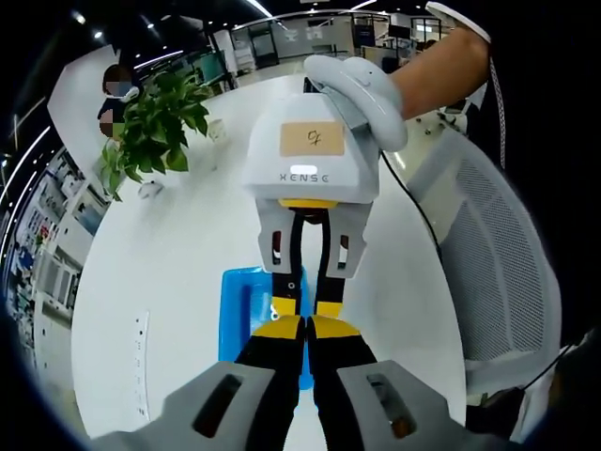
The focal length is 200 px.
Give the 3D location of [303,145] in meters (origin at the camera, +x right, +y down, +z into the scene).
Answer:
(0.000, -0.033, 0.075)

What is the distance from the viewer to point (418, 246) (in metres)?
0.30

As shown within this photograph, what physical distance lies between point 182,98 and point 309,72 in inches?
19.03

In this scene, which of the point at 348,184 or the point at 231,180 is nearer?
the point at 348,184

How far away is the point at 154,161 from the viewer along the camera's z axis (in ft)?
1.20

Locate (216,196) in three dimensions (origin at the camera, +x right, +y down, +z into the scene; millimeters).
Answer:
(-219, -74, 455)

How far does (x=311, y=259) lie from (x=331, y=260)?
17.4 cm

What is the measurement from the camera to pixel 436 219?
344 millimetres

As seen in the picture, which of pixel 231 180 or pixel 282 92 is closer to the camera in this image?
pixel 231 180

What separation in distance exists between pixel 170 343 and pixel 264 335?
1.083ft

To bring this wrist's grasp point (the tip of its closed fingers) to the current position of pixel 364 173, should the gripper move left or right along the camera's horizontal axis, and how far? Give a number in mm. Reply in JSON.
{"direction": "right", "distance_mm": 22}

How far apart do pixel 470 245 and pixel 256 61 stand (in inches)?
243.91

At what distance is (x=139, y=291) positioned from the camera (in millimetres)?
325

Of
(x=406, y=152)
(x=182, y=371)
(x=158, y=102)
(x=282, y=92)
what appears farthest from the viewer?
(x=406, y=152)

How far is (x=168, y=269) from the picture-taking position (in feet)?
1.15

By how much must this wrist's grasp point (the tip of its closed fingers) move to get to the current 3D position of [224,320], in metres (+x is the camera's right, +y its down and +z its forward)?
(-0.113, 0.070, 0.118)

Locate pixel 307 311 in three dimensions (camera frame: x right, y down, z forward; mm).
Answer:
(4, 120, 265)

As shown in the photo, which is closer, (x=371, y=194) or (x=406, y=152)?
(x=371, y=194)

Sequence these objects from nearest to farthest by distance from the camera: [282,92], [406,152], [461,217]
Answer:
[461,217] → [282,92] → [406,152]

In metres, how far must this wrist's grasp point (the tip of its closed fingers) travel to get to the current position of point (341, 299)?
0.05

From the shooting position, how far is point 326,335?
0.272 feet

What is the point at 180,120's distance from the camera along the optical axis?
1.338 feet

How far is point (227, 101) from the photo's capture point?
40.16 inches

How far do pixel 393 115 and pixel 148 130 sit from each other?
491mm

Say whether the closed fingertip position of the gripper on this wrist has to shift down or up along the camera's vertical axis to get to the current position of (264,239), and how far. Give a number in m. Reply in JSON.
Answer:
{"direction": "up", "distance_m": 0.049}

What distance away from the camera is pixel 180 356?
0.789ft

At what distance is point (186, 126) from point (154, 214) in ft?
2.35
